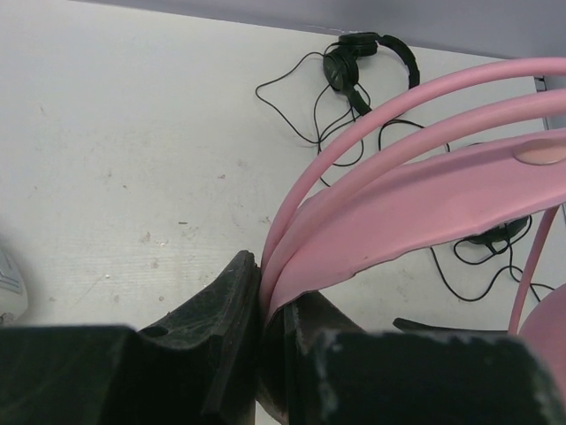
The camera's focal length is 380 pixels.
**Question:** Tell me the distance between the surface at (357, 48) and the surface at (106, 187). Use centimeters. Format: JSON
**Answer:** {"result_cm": 45.8}

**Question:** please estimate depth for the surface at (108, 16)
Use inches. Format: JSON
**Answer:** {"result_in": 23.7}

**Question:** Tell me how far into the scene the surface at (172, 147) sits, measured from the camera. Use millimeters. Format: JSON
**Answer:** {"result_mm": 579}

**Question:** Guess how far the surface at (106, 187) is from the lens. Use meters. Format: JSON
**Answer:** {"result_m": 0.543}

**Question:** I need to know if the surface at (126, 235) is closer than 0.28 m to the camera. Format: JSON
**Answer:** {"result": false}

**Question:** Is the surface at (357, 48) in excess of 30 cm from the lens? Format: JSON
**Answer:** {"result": true}

